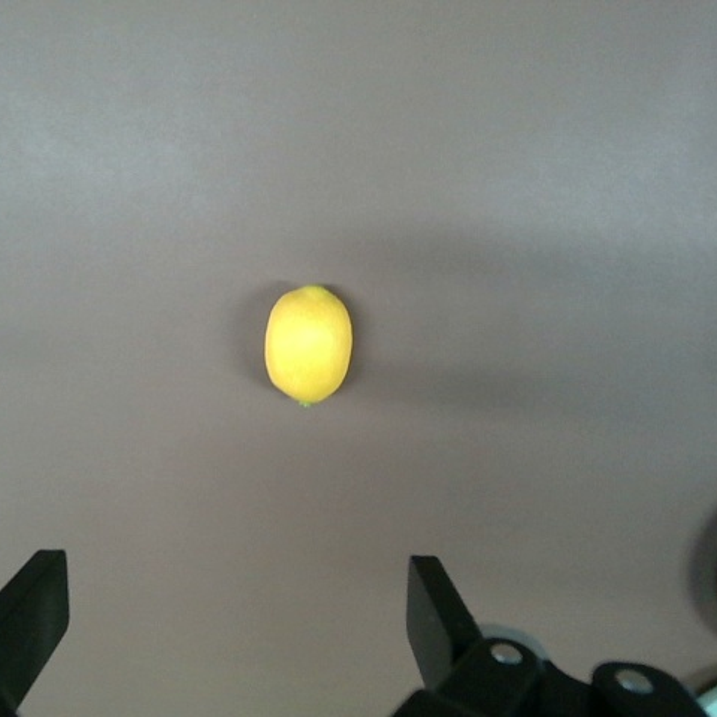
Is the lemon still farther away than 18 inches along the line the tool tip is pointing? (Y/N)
N

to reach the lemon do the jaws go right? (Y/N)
Y

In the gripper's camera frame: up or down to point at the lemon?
up

